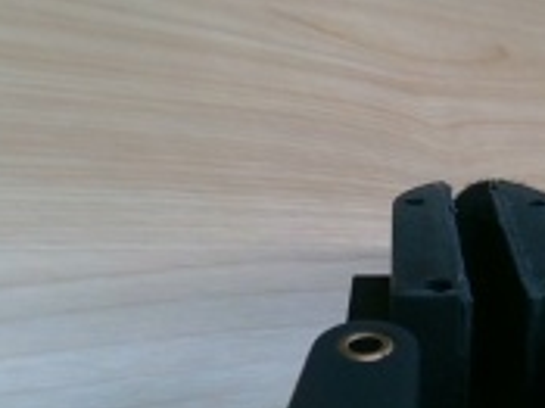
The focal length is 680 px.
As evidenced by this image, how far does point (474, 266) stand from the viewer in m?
0.096

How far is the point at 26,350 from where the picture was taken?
0.148 meters

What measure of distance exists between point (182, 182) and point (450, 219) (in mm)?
102

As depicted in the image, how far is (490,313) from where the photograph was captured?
8.7cm

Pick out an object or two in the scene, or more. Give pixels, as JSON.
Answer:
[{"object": "black bound hem", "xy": [487, 191]}]

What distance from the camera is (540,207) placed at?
96mm

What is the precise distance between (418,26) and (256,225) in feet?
0.404

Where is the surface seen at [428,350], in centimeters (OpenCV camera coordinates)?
(1.8, 1.7, 7.7)

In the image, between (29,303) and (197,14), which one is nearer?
(29,303)

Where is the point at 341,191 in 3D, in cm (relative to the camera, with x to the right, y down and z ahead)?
(2.0, -0.4, 19.7)

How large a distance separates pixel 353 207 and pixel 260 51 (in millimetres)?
63

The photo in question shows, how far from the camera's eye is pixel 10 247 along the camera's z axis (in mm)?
161

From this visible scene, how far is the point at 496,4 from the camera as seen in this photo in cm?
28.8

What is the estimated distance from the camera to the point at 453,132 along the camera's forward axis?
8.91 inches

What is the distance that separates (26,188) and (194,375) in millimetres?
59

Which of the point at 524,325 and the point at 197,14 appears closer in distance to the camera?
the point at 524,325

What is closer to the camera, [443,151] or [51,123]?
[51,123]

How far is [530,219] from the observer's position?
0.091 m
